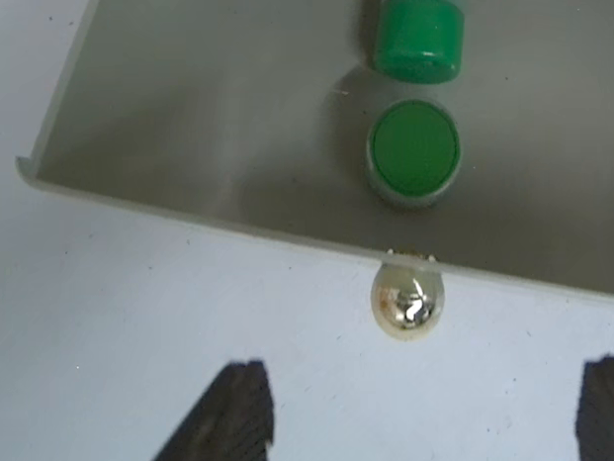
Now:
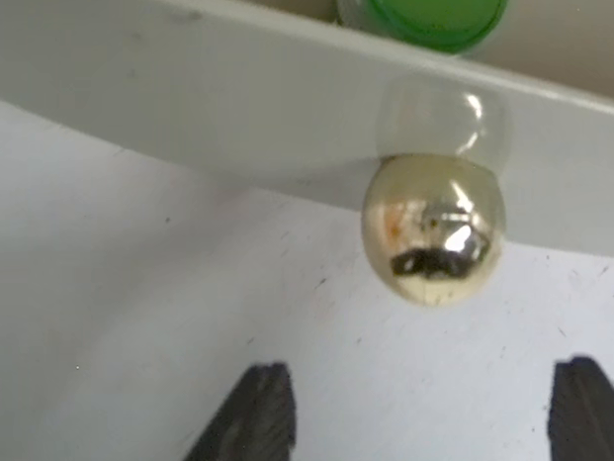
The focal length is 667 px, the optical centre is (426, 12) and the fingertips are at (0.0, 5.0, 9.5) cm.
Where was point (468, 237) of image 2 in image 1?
[421, 305]
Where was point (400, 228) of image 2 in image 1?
[387, 301]
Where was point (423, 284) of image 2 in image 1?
[401, 328]
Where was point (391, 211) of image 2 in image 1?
[382, 292]
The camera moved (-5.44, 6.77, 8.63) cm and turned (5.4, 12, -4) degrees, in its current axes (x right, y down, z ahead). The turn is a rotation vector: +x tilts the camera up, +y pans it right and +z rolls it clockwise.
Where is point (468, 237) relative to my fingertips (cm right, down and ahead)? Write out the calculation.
Match in image 1: (421, 305)
Lens distortion: small
Without the rotation = (421, 305) rotated by (-5.4, -12, 4) degrees = (251, 387)
Disparity in x = 251 − 468 = -217 px
Pixels from centre = 251 − 426 = -175 px
Depth = (focal length × move right − pixels from centre × move ahead) ÷ disparity = (667 × (-5.44) − (-175) × 8.63) ÷ (-217) = (-3628.48 − (-1510.25)) ÷ (-217) = -2118.23 ÷ (-217) = 9.8 cm
Right of the camera ≈ 0.6 cm
Down from the camera ≈ 3.1 cm
From the fingertips = (right, down, depth) − fingertips = (0.6, 3.1, 9.8) − (0.0, 5.0, 9.5) = (0.6, -1.9, 0.3) cm
Between the fingers? maybe
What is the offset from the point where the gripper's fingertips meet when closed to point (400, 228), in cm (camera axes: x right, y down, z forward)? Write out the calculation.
Match in image 1: (387, 301)
Lens distortion: small
Without the rotation = (387, 301) rotated by (-5.4, -12, 4) degrees = (213, 384)
Disparity in x = 213 − 400 = -187 px
Pixels from centre = 213 − 426 = -213 px
Depth = (focal length × move right − pixels from centre × move ahead) ÷ disparity = (667 × (-5.44) − (-213) × 8.63) ÷ (-187) = (-3628.48 − (-1838.19)) ÷ (-187) = -1790.29 ÷ (-187) = 9.6 cm
Right of the camera ≈ -0.4 cm
Down from the camera ≈ 2.9 cm
From the fingertips = (right, down, depth) − fingertips = (-0.4, 2.9, 9.6) − (0.0, 5.0, 9.5) = (-0.4, -2.1, 0.1) cm
Between the fingers? no
